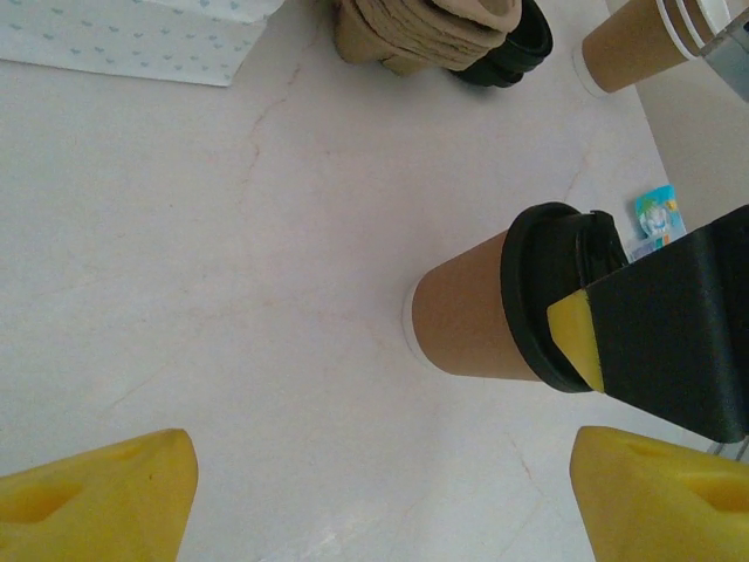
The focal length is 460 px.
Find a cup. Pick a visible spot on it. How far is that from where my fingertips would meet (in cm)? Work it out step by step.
Where the fingertips would meet: pixel (382, 451), depth ≈ 9.4 cm
Cup: pixel (474, 313), depth ≈ 21.8 cm
Forward = object depth − fingertip depth = 21.8 − 9.4 = 12.4 cm
Right of the fingertips ≈ 4.5 cm
Down from the fingertips ≈ -1.9 cm
Distance = √(forward² + right² + down²) = √(12.4² + 4.5² + (-1.9)²) = 13.3 cm
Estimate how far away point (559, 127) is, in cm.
43.6
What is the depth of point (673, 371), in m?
0.130
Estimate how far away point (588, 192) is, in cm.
44.1
